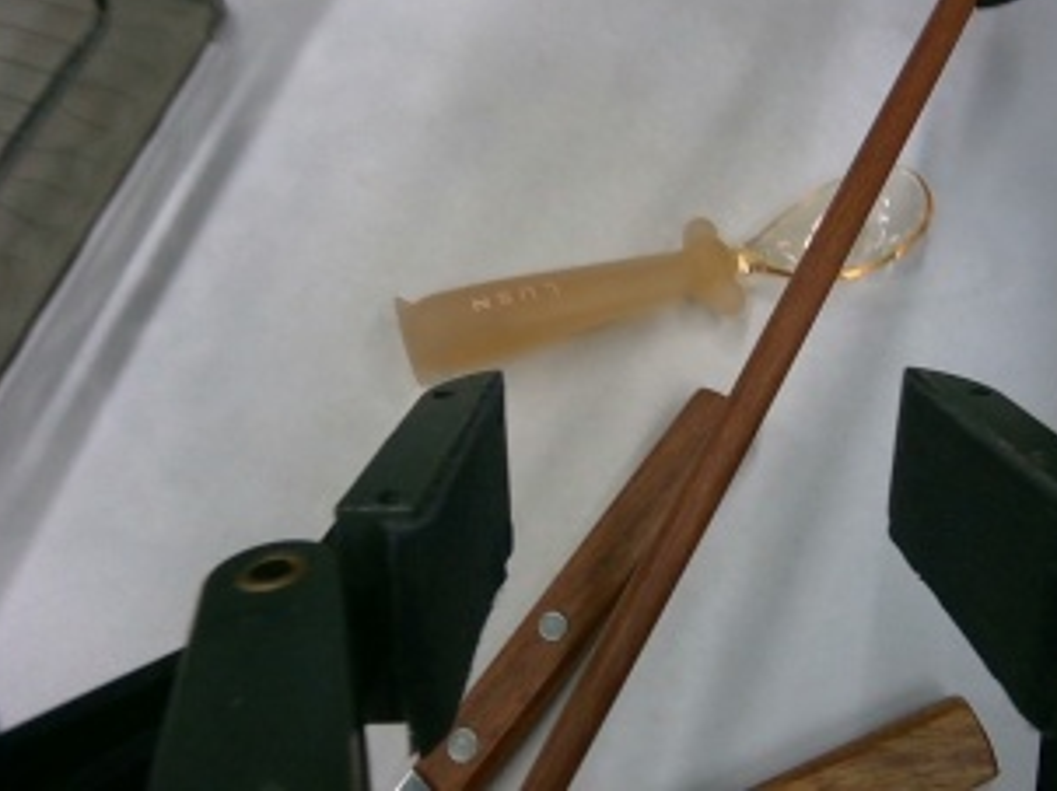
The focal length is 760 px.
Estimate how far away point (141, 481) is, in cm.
16.7
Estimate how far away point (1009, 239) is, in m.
0.20
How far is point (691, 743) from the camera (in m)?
0.15
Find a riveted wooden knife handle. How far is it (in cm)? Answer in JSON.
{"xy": [925, 750], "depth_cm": 14.8}
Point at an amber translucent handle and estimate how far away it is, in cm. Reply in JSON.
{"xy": [474, 327], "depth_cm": 16.7}
